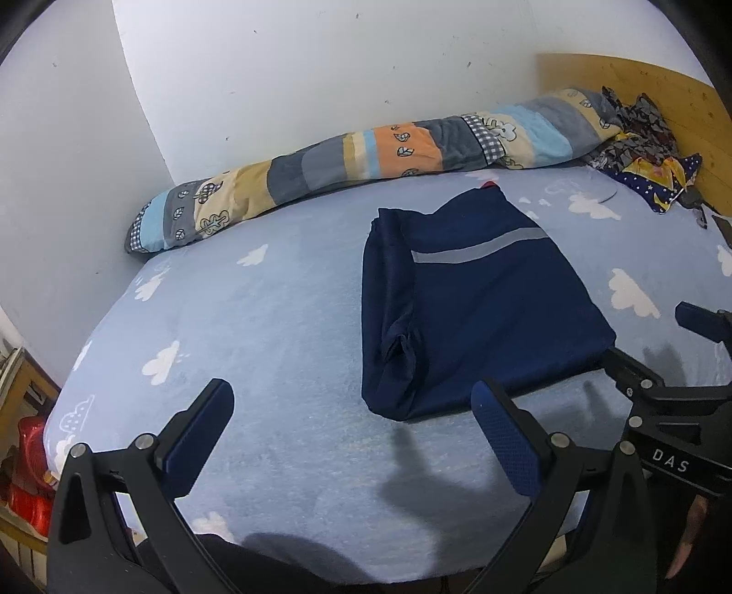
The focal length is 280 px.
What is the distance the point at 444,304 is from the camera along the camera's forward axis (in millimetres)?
282

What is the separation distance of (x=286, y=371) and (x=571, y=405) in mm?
304

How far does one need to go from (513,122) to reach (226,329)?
0.869 m

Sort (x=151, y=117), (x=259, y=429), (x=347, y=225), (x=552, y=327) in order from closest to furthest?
1. (x=552, y=327)
2. (x=259, y=429)
3. (x=347, y=225)
4. (x=151, y=117)

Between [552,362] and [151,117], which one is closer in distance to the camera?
[552,362]

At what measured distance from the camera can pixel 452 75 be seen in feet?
2.865

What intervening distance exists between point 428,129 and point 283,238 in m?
0.502

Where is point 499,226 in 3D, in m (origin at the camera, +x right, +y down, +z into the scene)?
(0.199, -0.098, 0.336)

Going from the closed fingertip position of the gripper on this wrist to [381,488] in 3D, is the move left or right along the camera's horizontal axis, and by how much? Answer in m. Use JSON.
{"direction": "right", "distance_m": 0.024}

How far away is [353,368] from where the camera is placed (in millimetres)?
292

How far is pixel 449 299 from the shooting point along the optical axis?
0.284 m

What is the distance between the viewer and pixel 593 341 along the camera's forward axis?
18.4 centimetres

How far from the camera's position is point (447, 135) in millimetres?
628

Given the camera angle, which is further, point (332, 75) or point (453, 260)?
point (332, 75)

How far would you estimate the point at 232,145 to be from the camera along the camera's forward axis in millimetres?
1048

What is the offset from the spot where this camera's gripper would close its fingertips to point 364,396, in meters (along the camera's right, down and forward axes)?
(0.010, 0.048, 0.098)

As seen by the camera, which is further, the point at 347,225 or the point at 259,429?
the point at 347,225

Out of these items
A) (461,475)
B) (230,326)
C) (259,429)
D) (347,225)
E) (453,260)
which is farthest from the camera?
(347,225)

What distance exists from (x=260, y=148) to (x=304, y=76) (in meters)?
0.376

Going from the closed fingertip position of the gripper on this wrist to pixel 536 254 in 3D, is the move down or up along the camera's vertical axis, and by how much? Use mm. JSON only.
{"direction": "up", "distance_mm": 89}

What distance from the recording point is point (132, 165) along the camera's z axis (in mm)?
813

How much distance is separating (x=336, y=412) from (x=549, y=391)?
0.680 ft

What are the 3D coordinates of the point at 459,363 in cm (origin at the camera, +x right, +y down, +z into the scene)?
(9.4, 5.7, 23.1)

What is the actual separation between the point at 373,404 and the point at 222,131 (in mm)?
1295

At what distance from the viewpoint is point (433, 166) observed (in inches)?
25.77

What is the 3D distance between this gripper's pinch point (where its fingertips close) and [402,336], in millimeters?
105

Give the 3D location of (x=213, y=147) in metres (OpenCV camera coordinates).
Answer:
(-0.637, -0.696, 1.039)
